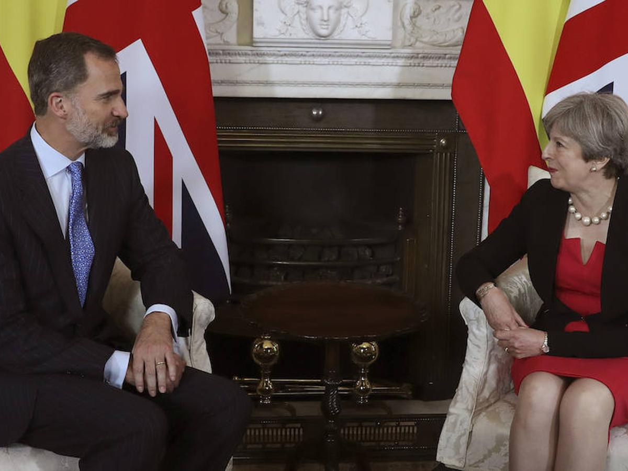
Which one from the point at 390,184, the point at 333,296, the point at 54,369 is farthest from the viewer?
the point at 390,184

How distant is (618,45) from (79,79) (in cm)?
169

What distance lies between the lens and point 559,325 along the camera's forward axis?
6.88 feet

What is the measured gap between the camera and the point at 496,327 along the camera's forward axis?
6.63 feet

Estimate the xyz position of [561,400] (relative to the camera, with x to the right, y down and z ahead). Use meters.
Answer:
(0.56, 0.37, 1.88)

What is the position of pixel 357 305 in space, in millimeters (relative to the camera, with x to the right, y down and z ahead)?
(125, 201, 2389)

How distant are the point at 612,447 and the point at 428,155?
1.43 metres

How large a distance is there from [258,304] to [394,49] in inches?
41.6

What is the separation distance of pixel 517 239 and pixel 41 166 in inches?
47.5

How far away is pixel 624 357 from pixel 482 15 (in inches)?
46.8

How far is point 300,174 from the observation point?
132 inches

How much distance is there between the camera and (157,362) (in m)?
1.79

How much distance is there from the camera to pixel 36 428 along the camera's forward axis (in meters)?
1.71

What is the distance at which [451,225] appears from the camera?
9.99ft

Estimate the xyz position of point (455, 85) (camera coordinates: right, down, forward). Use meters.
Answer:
(0.45, -0.48, 2.65)

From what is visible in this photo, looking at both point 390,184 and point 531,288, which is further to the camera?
point 390,184

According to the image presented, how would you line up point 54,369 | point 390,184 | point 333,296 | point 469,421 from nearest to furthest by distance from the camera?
1. point 54,369
2. point 469,421
3. point 333,296
4. point 390,184

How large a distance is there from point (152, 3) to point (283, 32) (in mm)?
483

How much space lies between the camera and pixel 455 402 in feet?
6.82

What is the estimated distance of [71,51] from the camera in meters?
1.80

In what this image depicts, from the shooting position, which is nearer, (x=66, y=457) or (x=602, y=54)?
(x=66, y=457)

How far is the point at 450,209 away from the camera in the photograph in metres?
3.03
